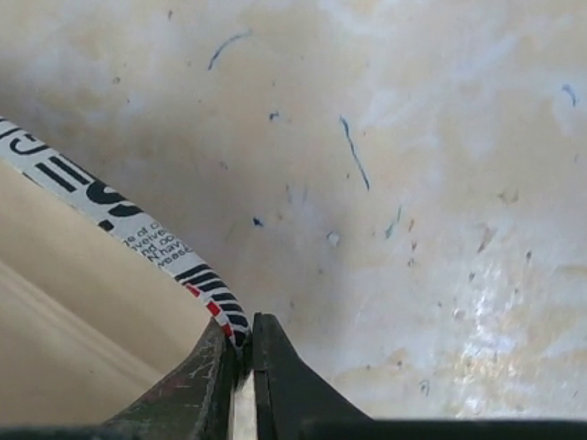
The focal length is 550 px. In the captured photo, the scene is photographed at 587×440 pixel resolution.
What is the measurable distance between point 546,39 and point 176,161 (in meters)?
0.122

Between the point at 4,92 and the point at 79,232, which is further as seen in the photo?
the point at 4,92

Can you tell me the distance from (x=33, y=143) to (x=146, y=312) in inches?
2.46

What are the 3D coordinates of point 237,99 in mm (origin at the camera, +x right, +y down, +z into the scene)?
(-19, -40, 182)

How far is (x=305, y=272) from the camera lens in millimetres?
181

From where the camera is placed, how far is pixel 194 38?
18.4cm

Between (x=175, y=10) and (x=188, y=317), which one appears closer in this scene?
(x=188, y=317)

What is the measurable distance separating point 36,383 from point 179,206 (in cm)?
7.4

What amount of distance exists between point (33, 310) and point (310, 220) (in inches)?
3.94

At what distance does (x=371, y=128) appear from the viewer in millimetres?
177

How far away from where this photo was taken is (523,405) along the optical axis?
17.3cm

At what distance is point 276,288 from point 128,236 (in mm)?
66

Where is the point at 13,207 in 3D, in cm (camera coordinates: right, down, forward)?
(-9.5, -0.4, 17.8)

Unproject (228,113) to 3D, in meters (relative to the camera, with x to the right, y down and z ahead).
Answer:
(-0.022, -0.035, 0.183)

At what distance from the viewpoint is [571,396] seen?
0.562 feet

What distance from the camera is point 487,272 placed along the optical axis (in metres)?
0.174

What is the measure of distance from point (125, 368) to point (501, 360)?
0.400 ft

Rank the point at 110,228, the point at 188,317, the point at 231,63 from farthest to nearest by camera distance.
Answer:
1. the point at 231,63
2. the point at 188,317
3. the point at 110,228

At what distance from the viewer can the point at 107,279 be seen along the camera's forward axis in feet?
0.569

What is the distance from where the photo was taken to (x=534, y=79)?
0.562ft

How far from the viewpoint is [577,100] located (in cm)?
17.0

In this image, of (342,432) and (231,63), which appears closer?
(342,432)

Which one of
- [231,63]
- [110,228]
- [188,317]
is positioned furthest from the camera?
[231,63]
